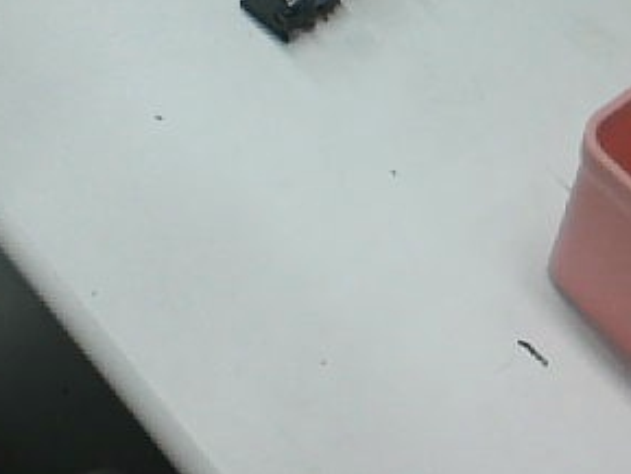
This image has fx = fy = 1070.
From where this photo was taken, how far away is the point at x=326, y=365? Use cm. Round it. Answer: 43 cm
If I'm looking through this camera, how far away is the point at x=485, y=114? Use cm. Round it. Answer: 49 cm
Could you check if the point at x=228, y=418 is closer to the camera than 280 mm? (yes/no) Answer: no
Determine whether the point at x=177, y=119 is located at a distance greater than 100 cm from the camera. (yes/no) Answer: no
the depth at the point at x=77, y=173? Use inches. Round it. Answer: 18 in
